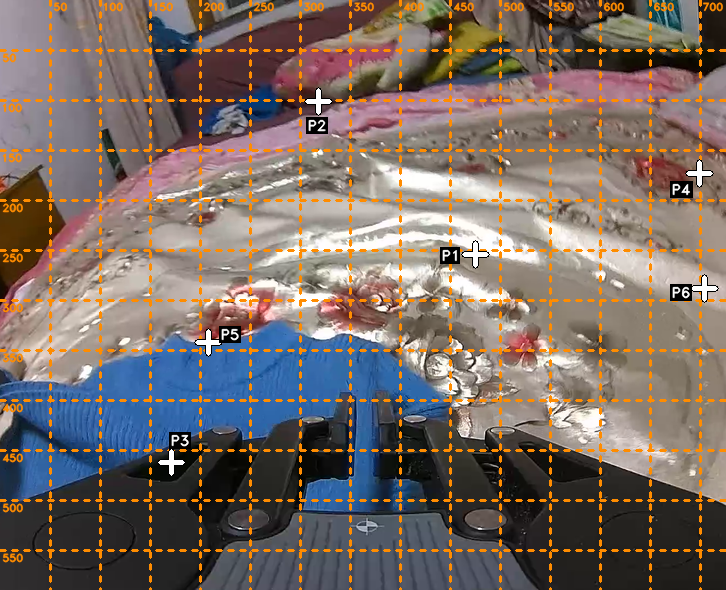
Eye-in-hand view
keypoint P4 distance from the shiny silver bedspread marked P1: 37.7 centimetres
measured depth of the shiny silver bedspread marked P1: 36.9 centimetres
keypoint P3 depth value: 6.9 centimetres
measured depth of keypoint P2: 146.1 centimetres
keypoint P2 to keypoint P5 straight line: 136.1 centimetres
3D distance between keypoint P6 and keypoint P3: 39.5 centimetres
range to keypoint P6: 26.5 centimetres
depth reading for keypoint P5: 36.6 centimetres
